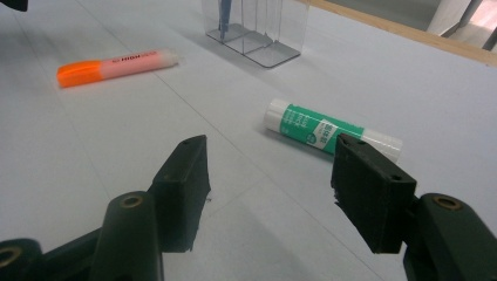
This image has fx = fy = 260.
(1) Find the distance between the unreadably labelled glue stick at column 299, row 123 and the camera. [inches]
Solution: 7 in.
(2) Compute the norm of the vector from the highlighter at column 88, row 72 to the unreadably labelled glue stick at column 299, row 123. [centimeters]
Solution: 22 cm.
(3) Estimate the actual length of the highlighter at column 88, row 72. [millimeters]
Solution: 118 mm.
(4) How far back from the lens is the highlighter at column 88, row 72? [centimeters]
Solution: 26 cm.
